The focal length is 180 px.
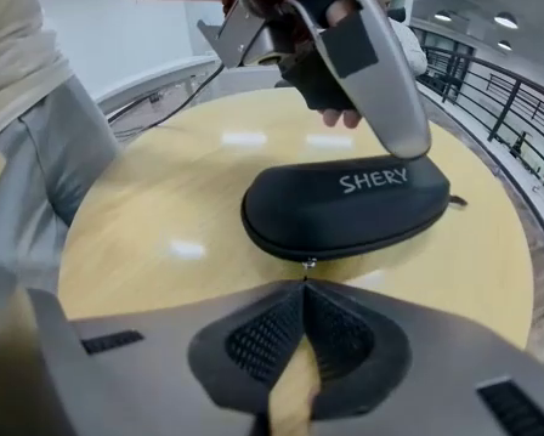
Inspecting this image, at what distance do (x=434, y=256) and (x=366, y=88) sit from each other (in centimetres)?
14.8

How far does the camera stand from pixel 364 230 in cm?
11.0

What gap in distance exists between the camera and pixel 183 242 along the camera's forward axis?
15.7 cm

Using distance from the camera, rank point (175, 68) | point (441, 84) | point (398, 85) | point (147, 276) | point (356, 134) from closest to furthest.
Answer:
1. point (398, 85)
2. point (147, 276)
3. point (356, 134)
4. point (175, 68)
5. point (441, 84)

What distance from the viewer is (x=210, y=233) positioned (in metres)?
0.160

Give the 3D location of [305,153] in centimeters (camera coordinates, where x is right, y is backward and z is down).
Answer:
(4.0, -21.4, -7.9)

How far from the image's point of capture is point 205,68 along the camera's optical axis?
624mm

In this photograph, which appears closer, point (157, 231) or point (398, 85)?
point (398, 85)

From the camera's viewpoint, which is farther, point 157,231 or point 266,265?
point 157,231

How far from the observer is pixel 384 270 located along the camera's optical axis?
0.125 m

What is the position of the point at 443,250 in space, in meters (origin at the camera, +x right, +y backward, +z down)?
(0.150, -0.122, 0.036)

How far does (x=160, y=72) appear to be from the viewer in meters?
0.519

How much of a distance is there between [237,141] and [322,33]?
8.01 inches

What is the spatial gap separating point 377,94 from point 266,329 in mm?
117

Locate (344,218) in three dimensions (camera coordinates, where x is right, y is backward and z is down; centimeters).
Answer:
(4.7, -11.3, 0.1)

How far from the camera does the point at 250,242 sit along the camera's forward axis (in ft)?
0.497

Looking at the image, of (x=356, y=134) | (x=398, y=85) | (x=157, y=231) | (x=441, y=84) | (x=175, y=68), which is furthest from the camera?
(x=441, y=84)

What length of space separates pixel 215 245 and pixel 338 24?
0.163 m

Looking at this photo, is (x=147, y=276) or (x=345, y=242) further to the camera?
(x=147, y=276)

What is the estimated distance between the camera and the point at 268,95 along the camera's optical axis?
35.1cm

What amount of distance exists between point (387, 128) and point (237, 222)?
135 millimetres

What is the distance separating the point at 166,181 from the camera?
20.7 centimetres

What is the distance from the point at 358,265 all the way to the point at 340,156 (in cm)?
13.9
